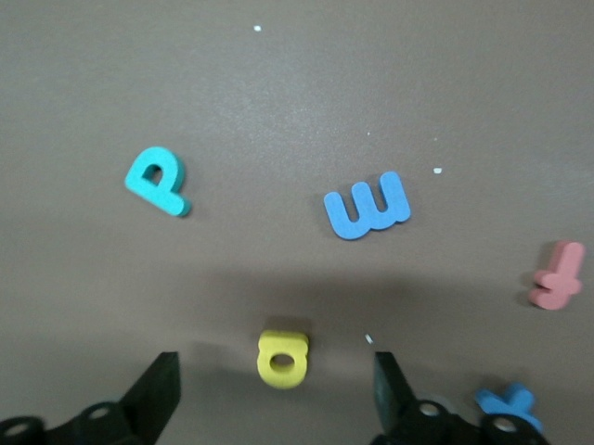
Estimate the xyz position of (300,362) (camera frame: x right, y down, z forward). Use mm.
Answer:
(0, 65, 171)

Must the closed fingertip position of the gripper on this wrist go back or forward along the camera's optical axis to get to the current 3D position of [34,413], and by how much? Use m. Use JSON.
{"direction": "forward", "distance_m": 0.019}

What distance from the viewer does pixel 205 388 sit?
17.9 cm

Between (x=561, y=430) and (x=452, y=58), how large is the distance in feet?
0.613

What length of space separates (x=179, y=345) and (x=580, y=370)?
19.6cm

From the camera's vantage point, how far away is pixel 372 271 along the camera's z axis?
0.568 feet

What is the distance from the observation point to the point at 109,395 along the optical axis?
0.595 feet

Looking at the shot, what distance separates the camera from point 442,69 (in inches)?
6.56

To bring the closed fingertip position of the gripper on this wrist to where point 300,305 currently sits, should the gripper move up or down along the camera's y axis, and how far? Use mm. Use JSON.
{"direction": "up", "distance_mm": 24}

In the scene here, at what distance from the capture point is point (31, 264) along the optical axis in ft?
0.590

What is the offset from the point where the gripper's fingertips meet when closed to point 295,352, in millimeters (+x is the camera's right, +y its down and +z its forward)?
(8, -2, 6)

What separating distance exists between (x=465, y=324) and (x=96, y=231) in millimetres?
187

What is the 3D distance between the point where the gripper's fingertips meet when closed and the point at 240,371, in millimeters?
26

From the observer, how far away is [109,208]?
17.7cm

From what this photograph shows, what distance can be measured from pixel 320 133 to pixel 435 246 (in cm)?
7.7

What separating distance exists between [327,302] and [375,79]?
0.109 meters

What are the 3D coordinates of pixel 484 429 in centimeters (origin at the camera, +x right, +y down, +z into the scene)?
(5.1, 5.6, 9.8)

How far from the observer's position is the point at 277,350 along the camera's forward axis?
17.1 cm

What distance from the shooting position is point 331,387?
0.581ft

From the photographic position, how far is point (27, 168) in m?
0.177

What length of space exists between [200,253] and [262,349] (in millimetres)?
55

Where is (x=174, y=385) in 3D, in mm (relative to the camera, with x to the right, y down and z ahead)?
(-51, 65, 146)
